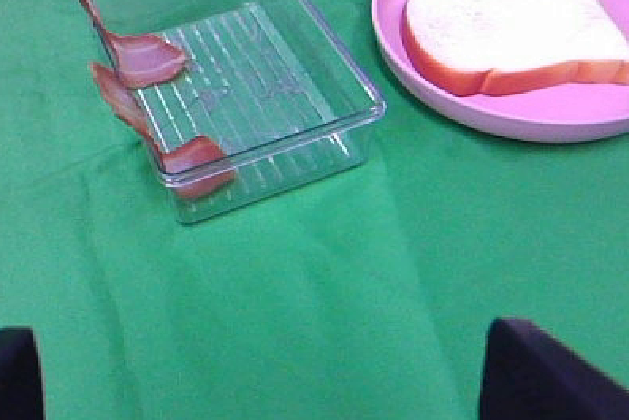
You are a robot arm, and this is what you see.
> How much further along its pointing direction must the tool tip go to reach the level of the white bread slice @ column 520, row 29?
Estimated 40.1 centimetres.
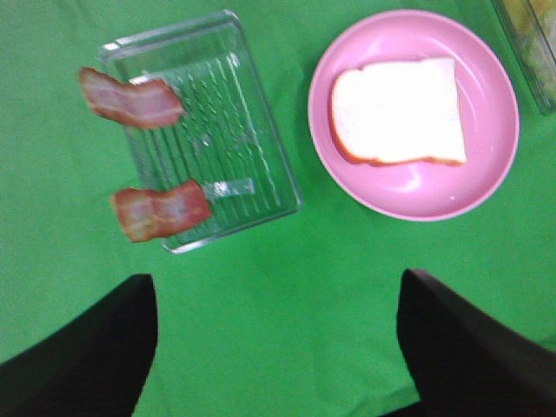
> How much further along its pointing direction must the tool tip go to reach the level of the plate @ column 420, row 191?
Estimated 31.3 centimetres.
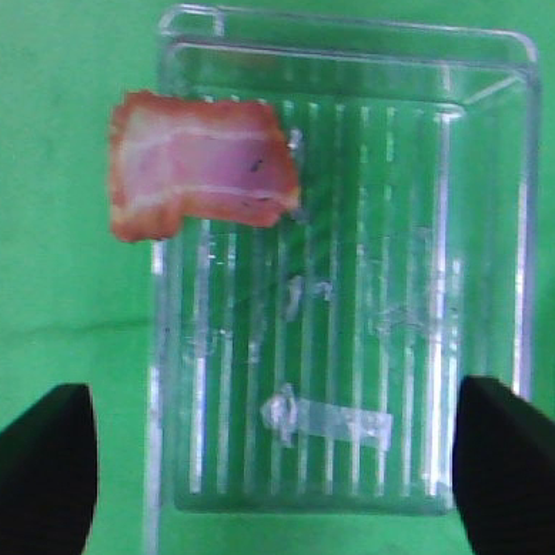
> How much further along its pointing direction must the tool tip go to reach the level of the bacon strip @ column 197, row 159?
Estimated 17.1 centimetres.
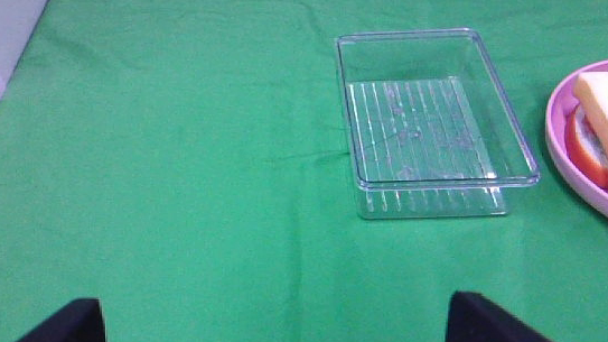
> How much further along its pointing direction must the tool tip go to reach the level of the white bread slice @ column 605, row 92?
Estimated 34.7 centimetres.
